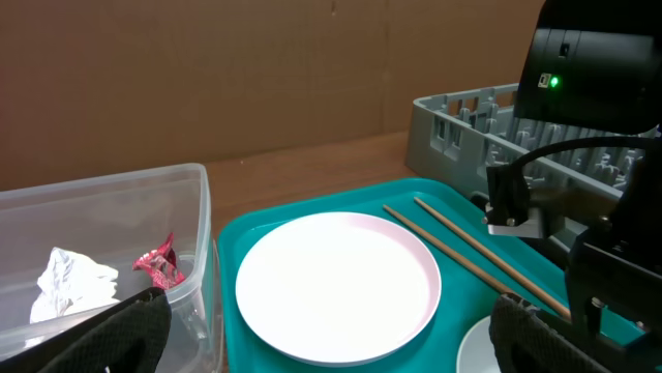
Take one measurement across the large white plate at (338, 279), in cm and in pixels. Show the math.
Physical size: about 17.7 cm
Edges: (236, 289), (440, 289)
Apparent size = 440 - 236 = 204 px
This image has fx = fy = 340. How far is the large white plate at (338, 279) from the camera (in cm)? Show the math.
Depth = focal length * physical size / apparent size = 340 * 17.7 / 204 = 29.5 cm
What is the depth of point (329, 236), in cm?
37.4
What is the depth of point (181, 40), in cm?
49.4
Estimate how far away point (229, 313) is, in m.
0.288
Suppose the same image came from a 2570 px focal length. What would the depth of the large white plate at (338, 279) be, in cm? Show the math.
Depth = focal length * physical size / apparent size = 2570 * 17.7 / 204 = 223.0 cm
